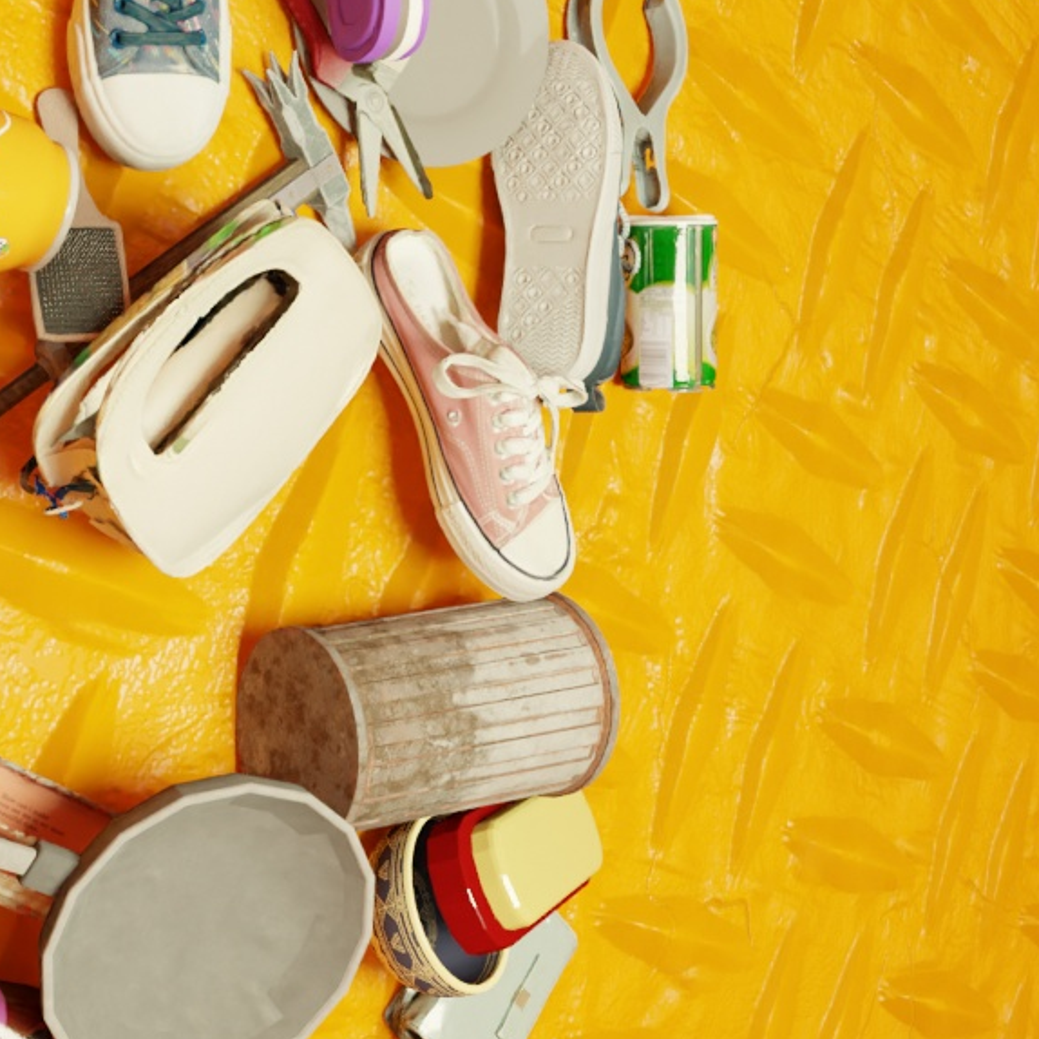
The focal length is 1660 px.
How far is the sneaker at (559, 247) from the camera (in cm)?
107.1
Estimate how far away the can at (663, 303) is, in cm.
115.3
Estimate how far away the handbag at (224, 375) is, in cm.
83.1
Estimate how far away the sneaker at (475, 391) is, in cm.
98.1
